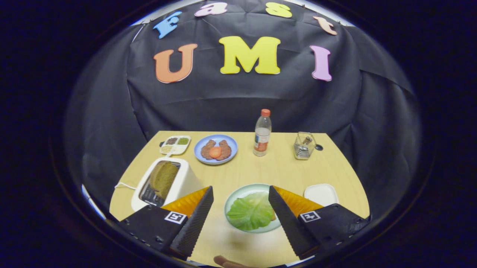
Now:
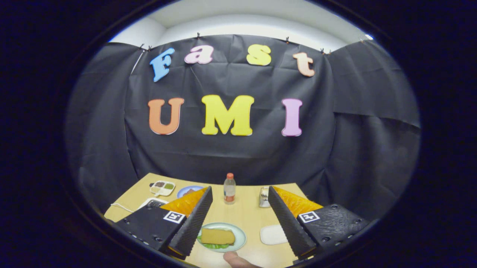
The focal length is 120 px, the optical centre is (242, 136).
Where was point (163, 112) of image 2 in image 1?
[172, 60]
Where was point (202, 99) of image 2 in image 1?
[220, 40]
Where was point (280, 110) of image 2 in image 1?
[309, 54]
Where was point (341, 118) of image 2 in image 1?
[366, 75]
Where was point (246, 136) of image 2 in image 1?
[273, 75]
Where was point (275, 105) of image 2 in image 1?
[303, 50]
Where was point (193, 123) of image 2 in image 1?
[209, 64]
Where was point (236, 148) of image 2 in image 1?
[262, 87]
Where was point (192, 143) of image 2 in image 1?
[209, 85]
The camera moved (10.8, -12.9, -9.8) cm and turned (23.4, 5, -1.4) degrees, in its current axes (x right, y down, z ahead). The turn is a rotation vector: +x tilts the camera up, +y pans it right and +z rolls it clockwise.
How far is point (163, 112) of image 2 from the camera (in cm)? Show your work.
Same point in image 1: (172, 60)
Lens distortion: too large to triangulate
Depth by eye ≈ 75.2 cm
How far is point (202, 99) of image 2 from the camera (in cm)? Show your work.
Same point in image 1: (220, 40)
Lens distortion: too large to triangulate
Depth by eye ≈ 77.5 cm
